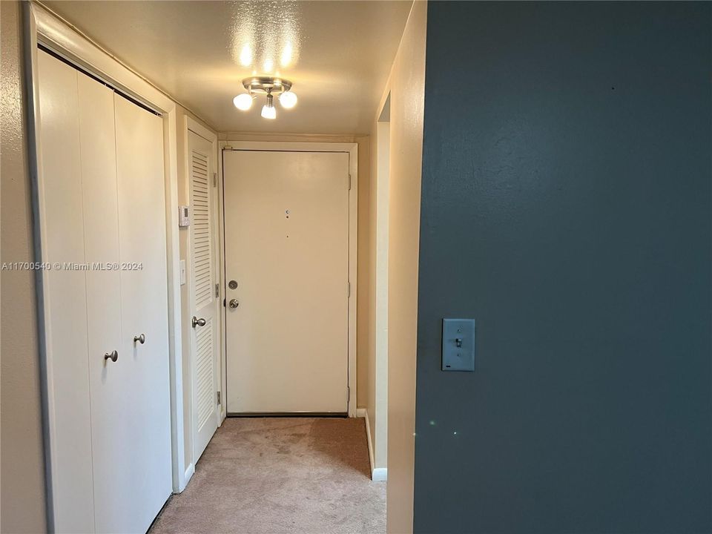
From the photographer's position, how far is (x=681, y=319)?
3.59 feet

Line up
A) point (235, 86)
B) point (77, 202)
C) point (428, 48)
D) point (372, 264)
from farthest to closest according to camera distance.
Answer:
1. point (372, 264)
2. point (235, 86)
3. point (77, 202)
4. point (428, 48)

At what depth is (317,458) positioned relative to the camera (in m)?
2.81

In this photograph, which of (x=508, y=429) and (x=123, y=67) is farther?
(x=123, y=67)

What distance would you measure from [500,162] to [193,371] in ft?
7.10

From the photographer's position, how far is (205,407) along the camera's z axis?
9.46ft

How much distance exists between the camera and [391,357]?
1.81 m

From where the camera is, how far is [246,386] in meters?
3.35

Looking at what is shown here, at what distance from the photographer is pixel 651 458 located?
3.70 ft

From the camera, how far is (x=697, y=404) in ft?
3.65

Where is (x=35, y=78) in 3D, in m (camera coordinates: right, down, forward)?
(-0.89, -0.52, 1.26)

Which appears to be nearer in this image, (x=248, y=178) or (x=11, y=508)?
(x=11, y=508)

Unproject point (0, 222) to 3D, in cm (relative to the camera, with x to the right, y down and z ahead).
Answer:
(-90, -11, 115)

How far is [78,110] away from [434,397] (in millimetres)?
1466

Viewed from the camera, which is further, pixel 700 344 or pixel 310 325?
pixel 310 325

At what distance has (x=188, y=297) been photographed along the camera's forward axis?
8.26ft

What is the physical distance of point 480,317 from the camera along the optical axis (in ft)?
3.60

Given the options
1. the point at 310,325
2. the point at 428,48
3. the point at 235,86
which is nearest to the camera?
the point at 428,48

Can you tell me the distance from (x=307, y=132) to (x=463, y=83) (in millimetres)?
2234

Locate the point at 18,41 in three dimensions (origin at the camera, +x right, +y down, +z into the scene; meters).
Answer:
(-0.90, -0.60, 1.21)

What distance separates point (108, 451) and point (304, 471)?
4.06ft

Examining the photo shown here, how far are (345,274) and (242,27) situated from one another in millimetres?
2084

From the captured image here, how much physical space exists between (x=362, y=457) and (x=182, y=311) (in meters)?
1.42
